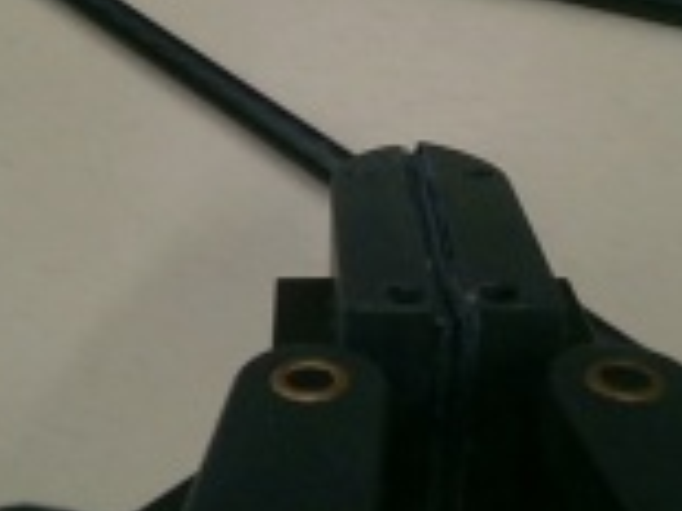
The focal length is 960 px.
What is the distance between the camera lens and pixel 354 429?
0.208 ft

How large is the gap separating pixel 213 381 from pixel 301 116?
37mm

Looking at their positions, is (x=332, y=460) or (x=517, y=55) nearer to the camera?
(x=332, y=460)

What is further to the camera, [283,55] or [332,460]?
[283,55]

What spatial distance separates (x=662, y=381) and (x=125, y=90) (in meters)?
0.085

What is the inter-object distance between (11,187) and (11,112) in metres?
0.011

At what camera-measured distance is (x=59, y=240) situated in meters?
0.121

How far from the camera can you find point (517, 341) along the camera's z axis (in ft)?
0.240

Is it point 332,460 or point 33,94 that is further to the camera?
point 33,94

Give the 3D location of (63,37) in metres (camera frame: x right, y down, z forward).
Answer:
(-0.039, -0.031, 0.131)

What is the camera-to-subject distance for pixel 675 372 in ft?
0.233

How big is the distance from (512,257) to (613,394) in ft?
0.047

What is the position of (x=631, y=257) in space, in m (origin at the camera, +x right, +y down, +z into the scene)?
(0.037, 0.000, 0.122)

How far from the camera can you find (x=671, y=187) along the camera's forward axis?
0.126m

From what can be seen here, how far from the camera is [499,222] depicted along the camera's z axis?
0.272 ft

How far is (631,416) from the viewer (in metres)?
0.067

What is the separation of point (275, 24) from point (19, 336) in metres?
0.054

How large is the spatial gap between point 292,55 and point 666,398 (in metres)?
0.079

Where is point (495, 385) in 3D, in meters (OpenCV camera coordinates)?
(0.012, 0.010, 0.074)

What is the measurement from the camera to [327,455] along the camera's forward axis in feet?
0.201

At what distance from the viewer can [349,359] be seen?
0.226ft
